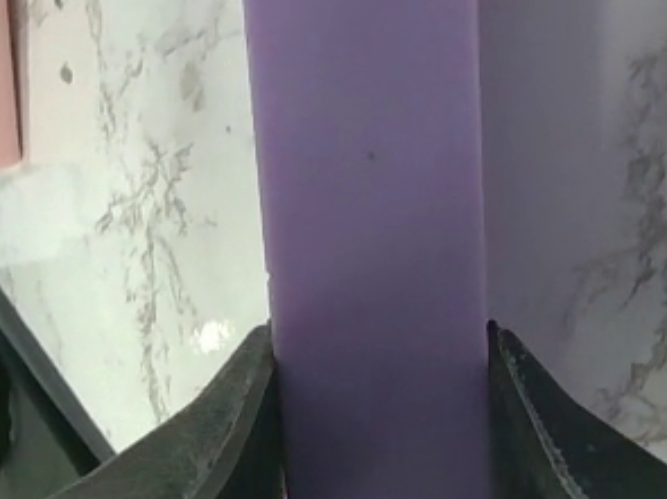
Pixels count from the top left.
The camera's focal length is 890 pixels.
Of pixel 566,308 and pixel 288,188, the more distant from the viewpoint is pixel 566,308.
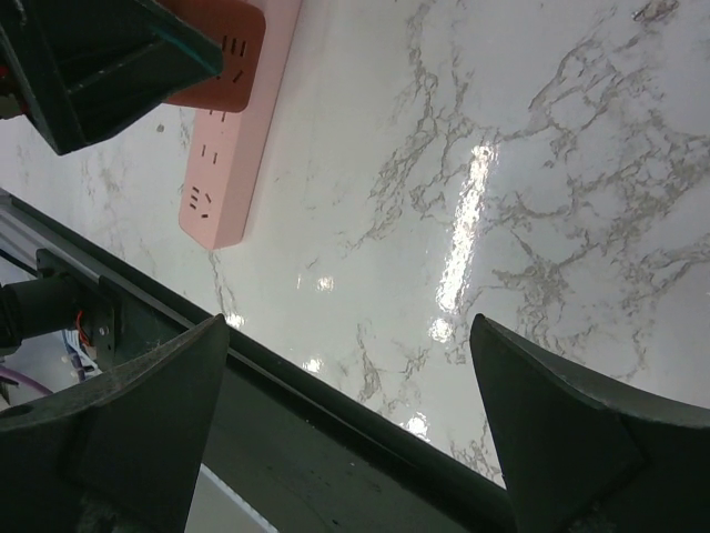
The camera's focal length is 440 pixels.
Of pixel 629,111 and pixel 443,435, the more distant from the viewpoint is pixel 443,435.
